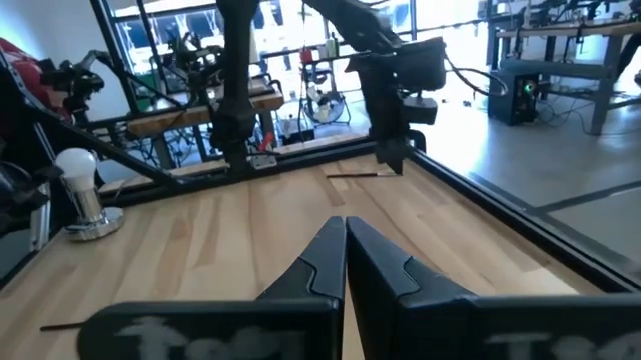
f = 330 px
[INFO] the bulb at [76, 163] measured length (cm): 7.2
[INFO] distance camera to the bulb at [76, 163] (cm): 54.5
